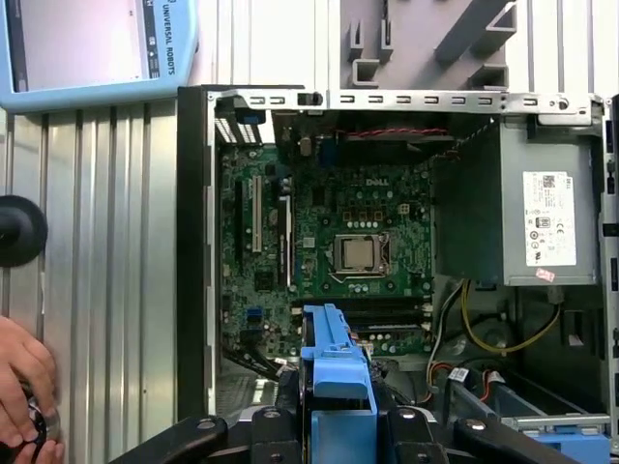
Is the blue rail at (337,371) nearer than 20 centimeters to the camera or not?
yes
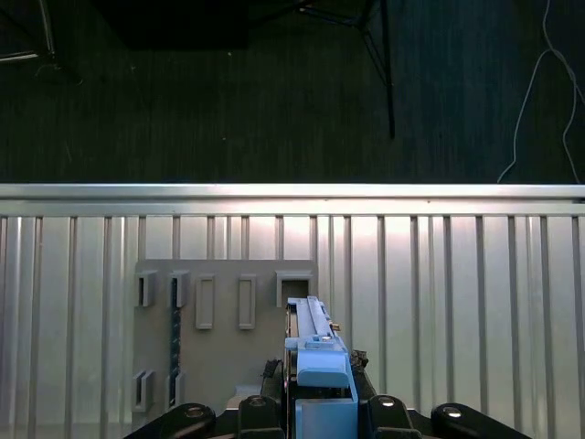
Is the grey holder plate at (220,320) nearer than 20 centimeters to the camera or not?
no
